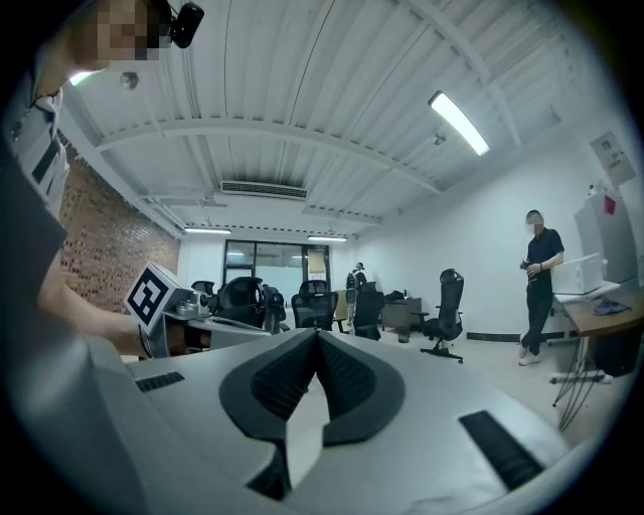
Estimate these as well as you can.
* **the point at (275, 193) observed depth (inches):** 88.6
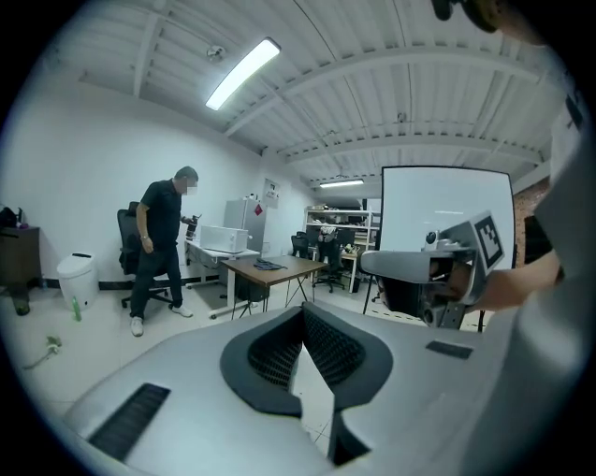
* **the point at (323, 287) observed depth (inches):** 108.8
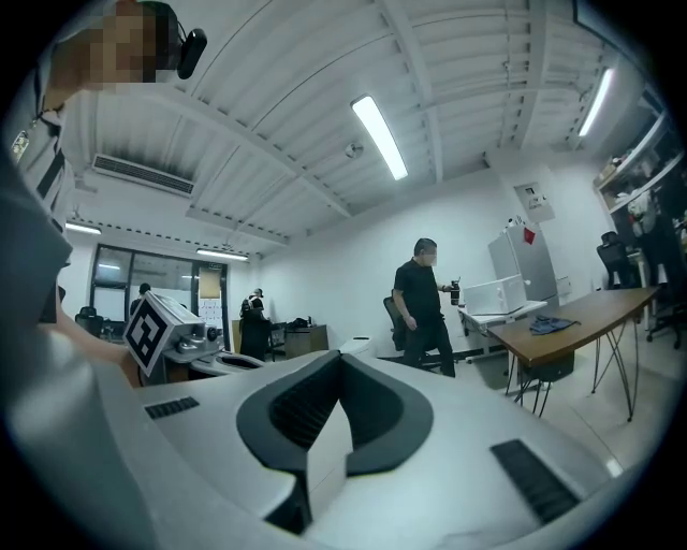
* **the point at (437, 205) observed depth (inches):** 84.2
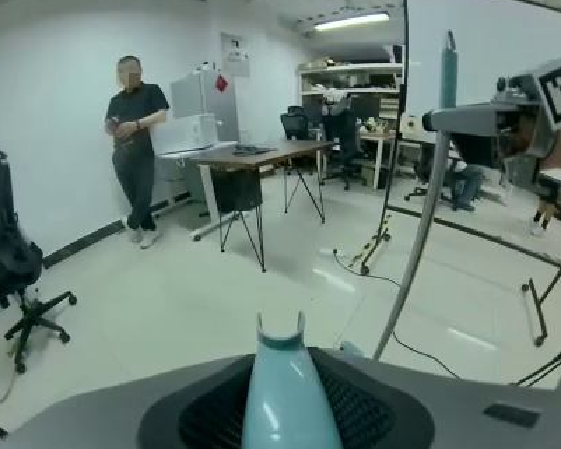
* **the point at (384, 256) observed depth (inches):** 57.1
